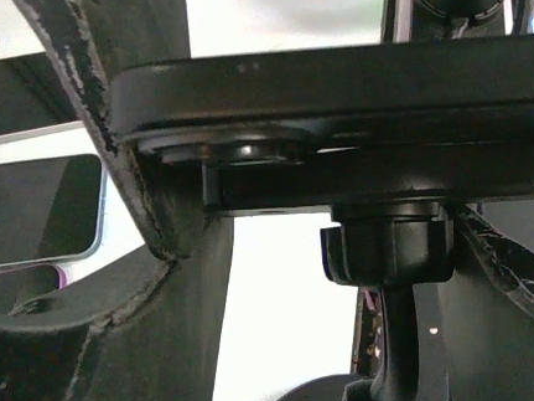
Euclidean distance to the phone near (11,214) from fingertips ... 28 centimeters
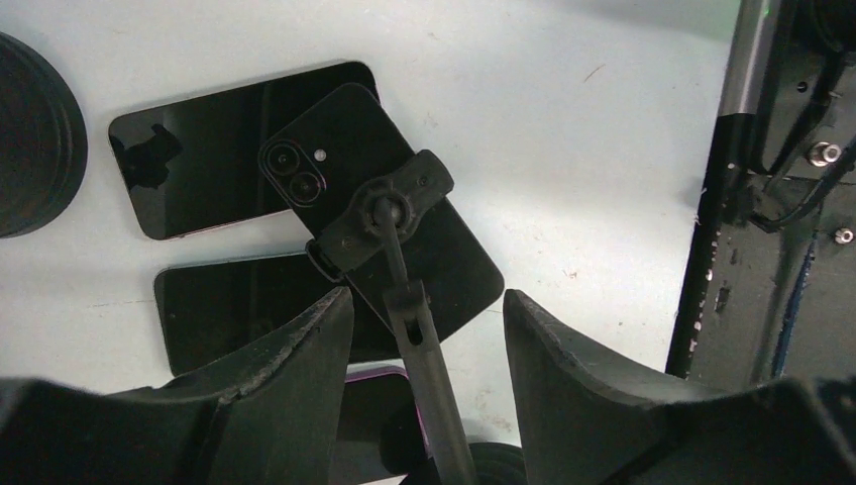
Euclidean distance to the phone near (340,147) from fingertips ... 12 centimeters
